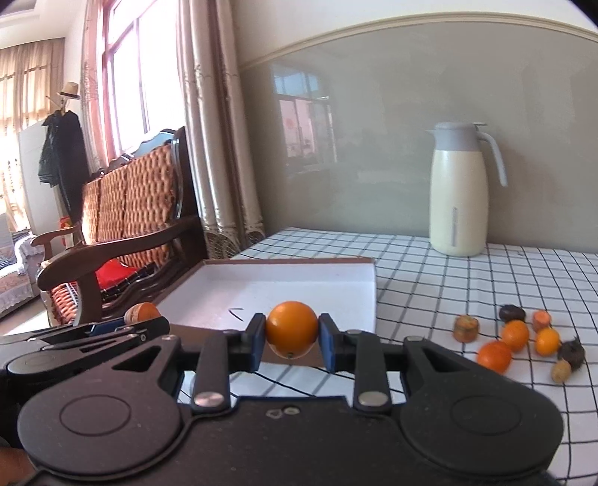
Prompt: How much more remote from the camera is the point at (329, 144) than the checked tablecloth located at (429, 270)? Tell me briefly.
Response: Around 22.4 cm, I think.

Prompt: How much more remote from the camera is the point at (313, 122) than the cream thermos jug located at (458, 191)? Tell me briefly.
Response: Around 24.2 cm, I think.

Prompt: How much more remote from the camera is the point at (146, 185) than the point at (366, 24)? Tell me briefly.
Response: Around 48.4 cm, I think.

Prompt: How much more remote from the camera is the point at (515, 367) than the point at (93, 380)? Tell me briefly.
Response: Around 16.6 cm, I think.

